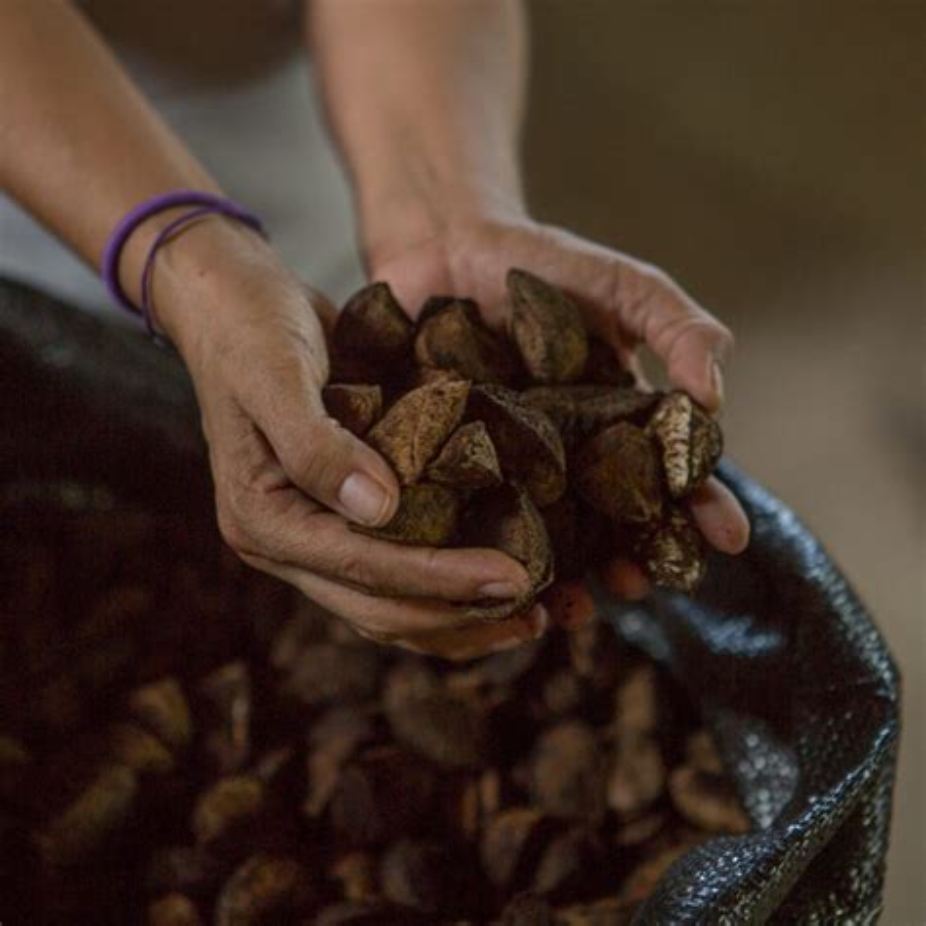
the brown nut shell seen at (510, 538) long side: 4.4 cm
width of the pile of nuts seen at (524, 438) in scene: 15.6 cm
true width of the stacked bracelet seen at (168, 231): 6.0 cm
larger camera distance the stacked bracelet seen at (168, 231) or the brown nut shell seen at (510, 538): the stacked bracelet
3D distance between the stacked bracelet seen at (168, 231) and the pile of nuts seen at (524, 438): 20.1 cm
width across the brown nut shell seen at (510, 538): 3.0 cm
